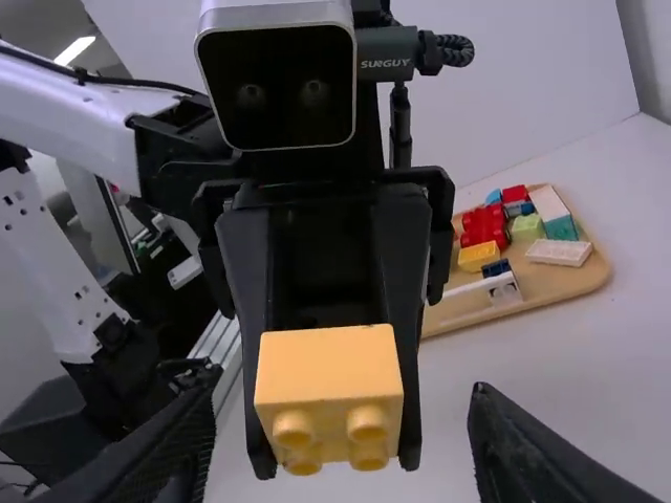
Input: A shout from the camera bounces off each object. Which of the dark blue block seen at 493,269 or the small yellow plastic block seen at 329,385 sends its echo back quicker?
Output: The small yellow plastic block
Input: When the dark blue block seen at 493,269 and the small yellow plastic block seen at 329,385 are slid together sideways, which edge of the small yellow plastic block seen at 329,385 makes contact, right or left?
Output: Right
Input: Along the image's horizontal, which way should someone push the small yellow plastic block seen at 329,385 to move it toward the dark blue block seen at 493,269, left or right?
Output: Right
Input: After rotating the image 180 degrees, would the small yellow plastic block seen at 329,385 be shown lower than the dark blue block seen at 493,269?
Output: No
